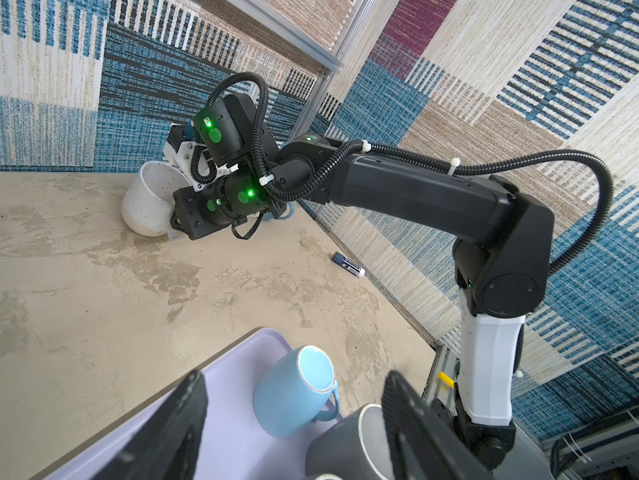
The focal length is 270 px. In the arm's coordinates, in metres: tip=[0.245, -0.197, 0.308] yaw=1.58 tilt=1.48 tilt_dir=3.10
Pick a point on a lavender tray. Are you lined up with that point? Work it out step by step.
Lavender tray: at (239, 452)
Going straight down, the gripper lands: below the image
Error right in the image ≈ 0.075 m
Error up in the image ≈ 0.090 m
Image right, in the arm's axes = (cos(yaw), sin(yaw)) = (cos(1.58), sin(1.58)) = (-0.009, 1.000)
Image up, in the arm's axes = (-sin(yaw), cos(yaw)) = (-1.000, -0.009)
Move = error right · image right + error up · image up = 0.075 · (-0.009, 1.000) + 0.090 · (-1.000, -0.009) = (-0.091, 0.074) m
Target = tip + move = (0.245, -0.197) + (-0.091, 0.074) = (0.154, -0.123) m
Distance to move = √((-0.091)² + 0.074²) = 0.117 m
Lined up (within 0.02 m)? 0.117 ≥ 0.02, so no
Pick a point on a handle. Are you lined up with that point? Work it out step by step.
Handle: at (330, 415)
Going straight down, the gripper lands: below the image
Error right in the image ≈ 0.195 m
Error up in the image ≈ 0.142 m
Image right, in the arm's axes = (cos(yaw), sin(yaw)) = (cos(1.58), sin(1.58)) = (-0.009, 1.000)
Image up, in the arm's axes = (-sin(yaw), cos(yaw)) = (-1.000, -0.009)
Move = error right · image right + error up · image up = 0.195 · (-0.009, 1.000) + 0.142 · (-1.000, -0.009) = (-0.144, 0.194) m
Target = tip + move = (0.245, -0.197) + (-0.144, 0.194) = (0.101, -0.003) m
Distance to move = √((-0.144)² + 0.194²) = 0.242 m
Lined up (within 0.02 m)? 0.242 ≥ 0.02, so no
